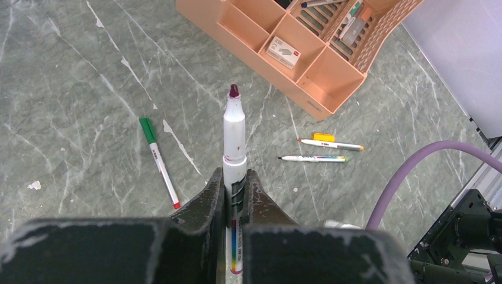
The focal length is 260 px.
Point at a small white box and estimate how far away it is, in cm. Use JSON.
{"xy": [281, 50], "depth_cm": 43.0}
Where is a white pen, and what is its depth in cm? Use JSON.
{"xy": [342, 146], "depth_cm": 46.7}
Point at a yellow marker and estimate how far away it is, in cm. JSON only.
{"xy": [318, 136], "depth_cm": 45.3}
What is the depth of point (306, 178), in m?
0.44
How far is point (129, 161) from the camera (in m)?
0.36
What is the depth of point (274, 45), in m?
0.43
